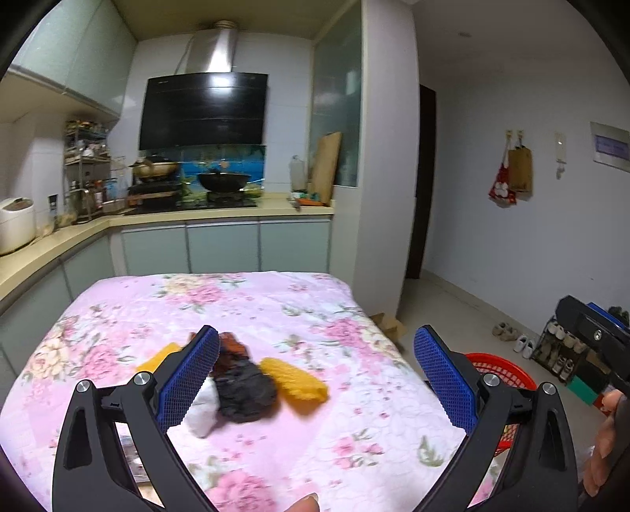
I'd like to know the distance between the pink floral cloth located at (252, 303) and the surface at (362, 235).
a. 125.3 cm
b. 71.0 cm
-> b
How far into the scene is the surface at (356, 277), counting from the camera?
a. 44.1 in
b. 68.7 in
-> a
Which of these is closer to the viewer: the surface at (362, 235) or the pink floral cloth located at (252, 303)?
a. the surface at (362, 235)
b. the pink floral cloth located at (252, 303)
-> b
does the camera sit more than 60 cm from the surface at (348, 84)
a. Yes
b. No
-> a
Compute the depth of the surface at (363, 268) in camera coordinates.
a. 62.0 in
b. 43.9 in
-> b
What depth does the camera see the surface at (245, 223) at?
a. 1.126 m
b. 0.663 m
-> a
